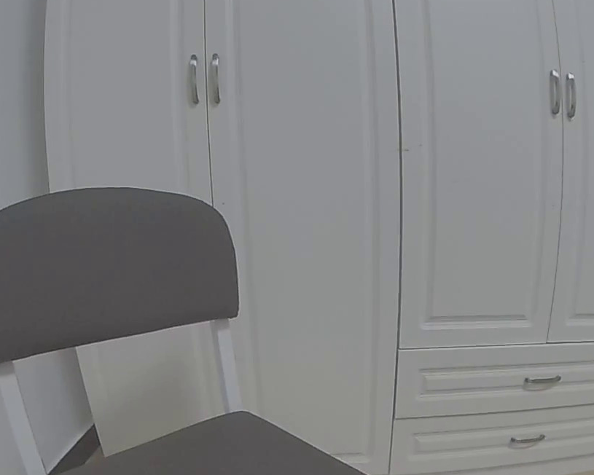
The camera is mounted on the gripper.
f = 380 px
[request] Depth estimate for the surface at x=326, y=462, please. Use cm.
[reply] 41.8 centimeters
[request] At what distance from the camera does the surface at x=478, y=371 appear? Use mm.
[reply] 821 millimeters
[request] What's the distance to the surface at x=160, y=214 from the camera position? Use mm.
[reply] 545 millimeters
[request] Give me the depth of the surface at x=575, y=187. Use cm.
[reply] 80.4 centimeters
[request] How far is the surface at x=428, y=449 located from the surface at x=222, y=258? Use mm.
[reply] 730 millimeters
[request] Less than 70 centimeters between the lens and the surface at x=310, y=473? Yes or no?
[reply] yes
